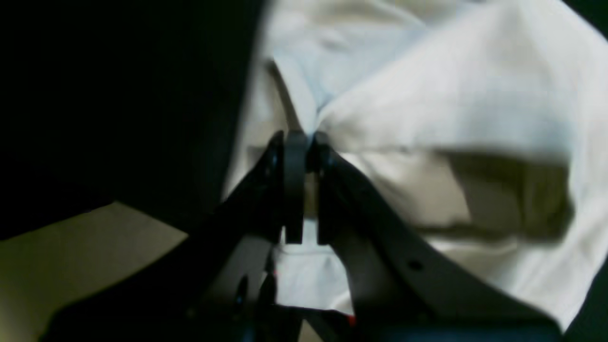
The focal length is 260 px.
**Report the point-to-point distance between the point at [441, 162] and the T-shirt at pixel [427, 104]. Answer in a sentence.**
The estimated distance from the T-shirt at pixel [427, 104] to the point at [441, 162] is 3.5cm.

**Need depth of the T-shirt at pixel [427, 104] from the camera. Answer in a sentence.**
The z-distance from the camera to the T-shirt at pixel [427, 104] is 14.9cm.

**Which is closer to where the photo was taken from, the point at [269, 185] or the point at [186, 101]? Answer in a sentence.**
Of the point at [269, 185] and the point at [186, 101], nearest the camera position is the point at [269, 185].

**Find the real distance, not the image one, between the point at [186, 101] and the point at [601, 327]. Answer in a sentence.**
Measured in 3D, the distance from the point at [186, 101] to the point at [601, 327] is 35.5cm.

